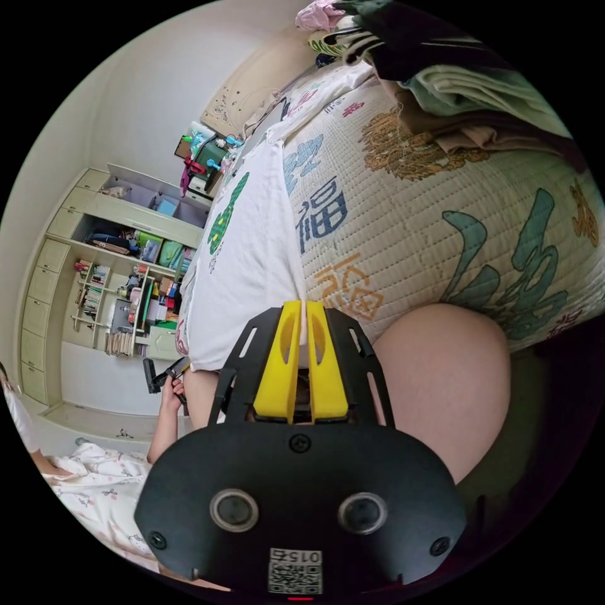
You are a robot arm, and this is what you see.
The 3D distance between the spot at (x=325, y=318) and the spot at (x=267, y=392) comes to 5.6 cm.
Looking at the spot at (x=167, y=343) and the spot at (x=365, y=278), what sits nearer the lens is the spot at (x=365, y=278).
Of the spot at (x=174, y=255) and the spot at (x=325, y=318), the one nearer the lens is the spot at (x=325, y=318).
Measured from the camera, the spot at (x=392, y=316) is 16.3 cm away.
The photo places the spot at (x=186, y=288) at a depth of 101.0 cm.
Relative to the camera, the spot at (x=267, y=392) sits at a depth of 6.6 cm.
